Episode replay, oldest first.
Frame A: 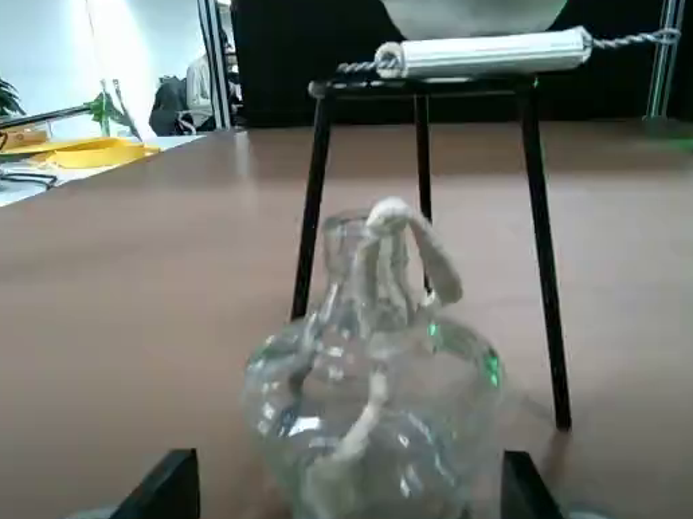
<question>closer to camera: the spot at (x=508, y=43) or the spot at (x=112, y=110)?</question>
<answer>The spot at (x=508, y=43)</answer>
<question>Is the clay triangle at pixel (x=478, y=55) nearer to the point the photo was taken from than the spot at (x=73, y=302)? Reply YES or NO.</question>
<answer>YES</answer>
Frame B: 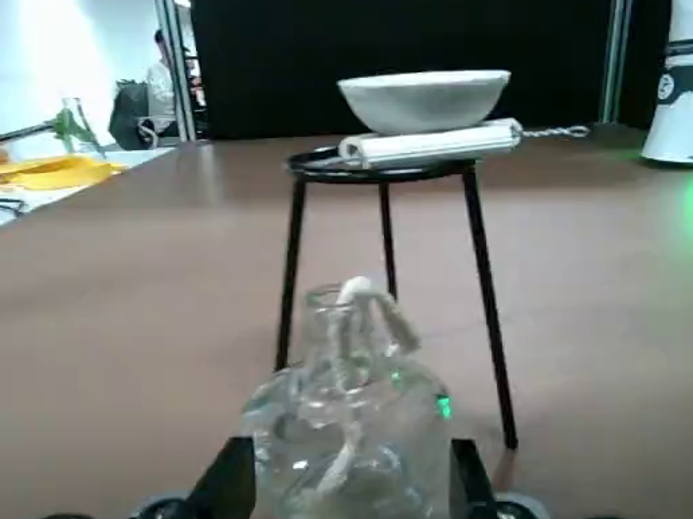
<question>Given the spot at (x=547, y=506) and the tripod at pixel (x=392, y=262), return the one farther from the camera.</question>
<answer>The tripod at pixel (x=392, y=262)</answer>
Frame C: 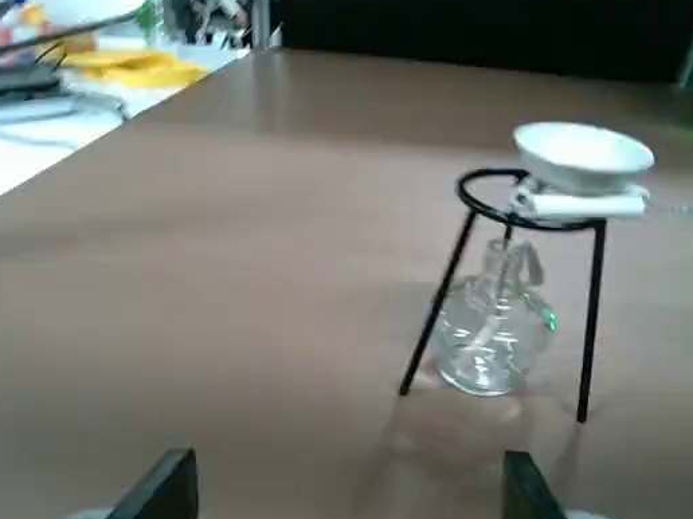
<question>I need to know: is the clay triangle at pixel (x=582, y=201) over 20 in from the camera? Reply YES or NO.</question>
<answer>NO</answer>
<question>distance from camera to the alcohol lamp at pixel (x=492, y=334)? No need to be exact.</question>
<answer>12 in</answer>
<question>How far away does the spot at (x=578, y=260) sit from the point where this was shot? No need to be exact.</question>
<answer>19 in</answer>
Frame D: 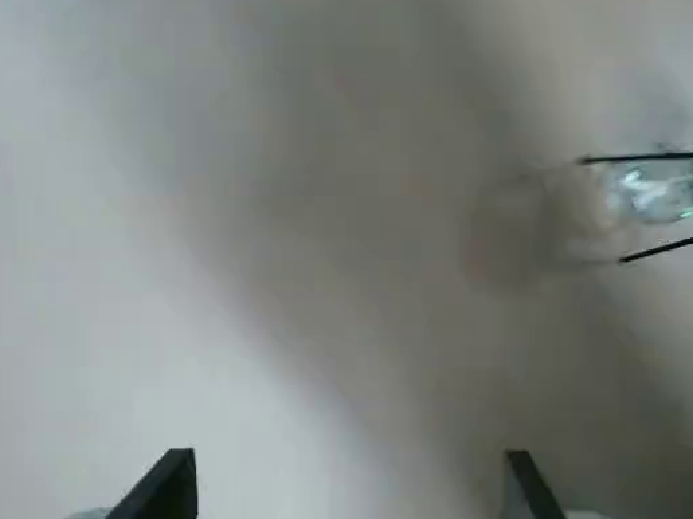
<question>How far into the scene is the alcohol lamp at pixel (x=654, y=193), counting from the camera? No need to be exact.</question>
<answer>20 in</answer>
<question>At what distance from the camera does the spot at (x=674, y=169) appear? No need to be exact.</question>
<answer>20 in</answer>
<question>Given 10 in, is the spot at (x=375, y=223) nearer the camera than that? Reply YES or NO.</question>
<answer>NO</answer>
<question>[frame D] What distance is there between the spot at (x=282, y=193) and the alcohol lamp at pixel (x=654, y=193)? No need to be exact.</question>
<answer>14 in</answer>
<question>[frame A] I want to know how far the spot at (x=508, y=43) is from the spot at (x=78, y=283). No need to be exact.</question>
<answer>13 in</answer>
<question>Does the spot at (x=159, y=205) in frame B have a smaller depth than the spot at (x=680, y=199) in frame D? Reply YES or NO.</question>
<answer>NO</answer>
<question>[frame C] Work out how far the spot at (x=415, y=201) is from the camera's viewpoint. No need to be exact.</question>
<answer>23 in</answer>
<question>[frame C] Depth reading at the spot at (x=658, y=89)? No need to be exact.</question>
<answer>52 in</answer>
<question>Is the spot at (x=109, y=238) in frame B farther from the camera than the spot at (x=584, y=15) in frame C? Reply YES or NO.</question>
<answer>NO</answer>
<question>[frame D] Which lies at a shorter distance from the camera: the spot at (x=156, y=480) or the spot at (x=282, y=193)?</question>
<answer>The spot at (x=156, y=480)</answer>
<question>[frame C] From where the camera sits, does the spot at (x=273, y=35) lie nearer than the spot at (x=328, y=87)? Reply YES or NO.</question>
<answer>NO</answer>
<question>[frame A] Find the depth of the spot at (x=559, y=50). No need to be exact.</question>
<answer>6 in</answer>
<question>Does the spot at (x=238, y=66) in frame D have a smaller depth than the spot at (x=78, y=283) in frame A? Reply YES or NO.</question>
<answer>NO</answer>
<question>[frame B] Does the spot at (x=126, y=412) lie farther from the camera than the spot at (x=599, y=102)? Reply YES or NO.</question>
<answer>NO</answer>
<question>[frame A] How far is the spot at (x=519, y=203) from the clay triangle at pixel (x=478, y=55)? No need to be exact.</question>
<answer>16 in</answer>
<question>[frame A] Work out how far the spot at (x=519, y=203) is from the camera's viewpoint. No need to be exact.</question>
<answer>21 in</answer>
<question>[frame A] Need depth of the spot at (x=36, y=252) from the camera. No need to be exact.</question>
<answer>18 in</answer>
